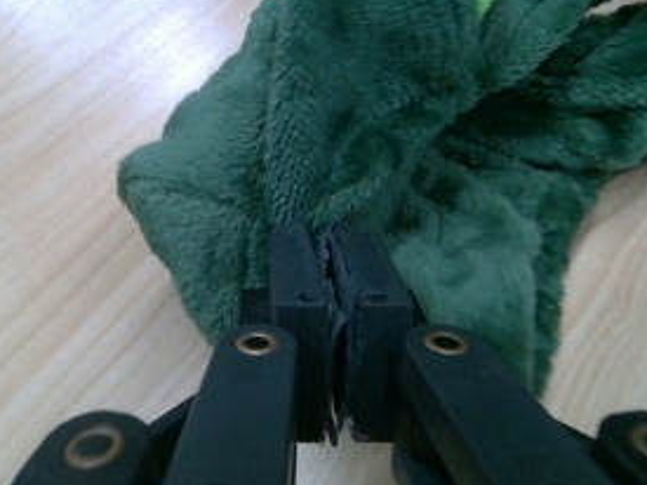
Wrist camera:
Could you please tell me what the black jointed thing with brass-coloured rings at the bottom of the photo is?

A robot gripper

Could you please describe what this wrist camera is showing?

A black robotic gripper reaches in from the bottom of the view, with its two fingers close together. In front of it, a fuzzy dark green cloth lies bunched up on a pale surface with a wood-grain pattern.

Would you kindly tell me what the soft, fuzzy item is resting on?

It is resting on a light surface with a wood-grain pattern.

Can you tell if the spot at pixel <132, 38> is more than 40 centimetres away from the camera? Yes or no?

no

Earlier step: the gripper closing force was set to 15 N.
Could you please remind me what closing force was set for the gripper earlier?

15 N

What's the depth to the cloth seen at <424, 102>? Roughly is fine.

11 centimetres

